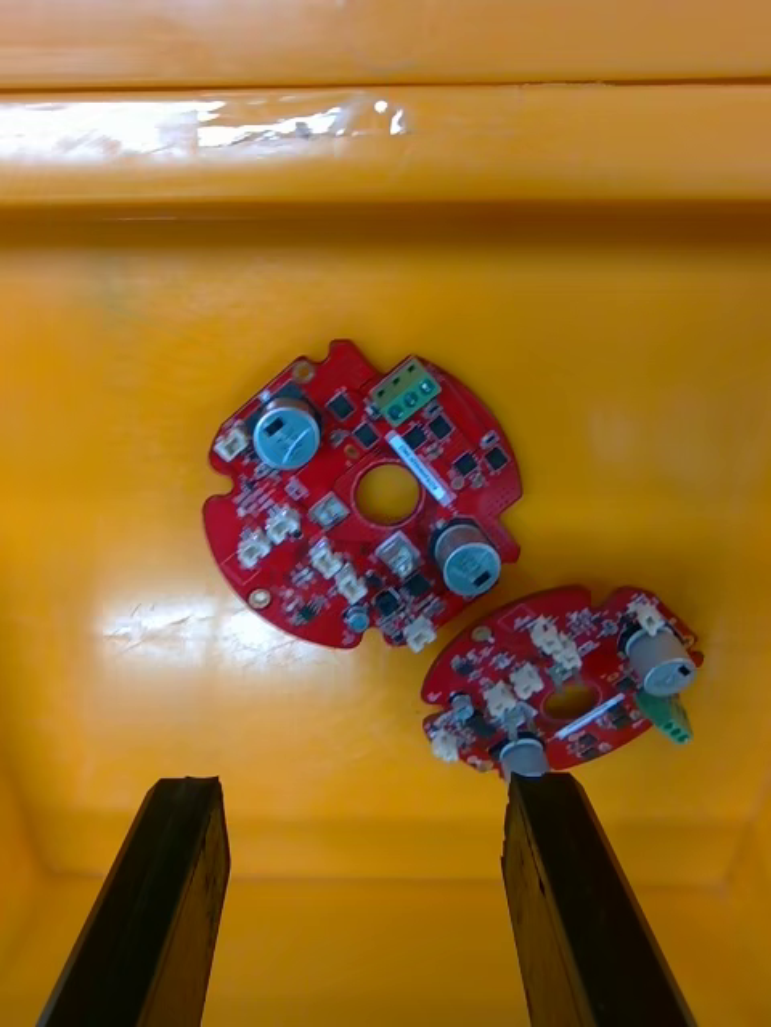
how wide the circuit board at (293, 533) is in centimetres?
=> 9.4
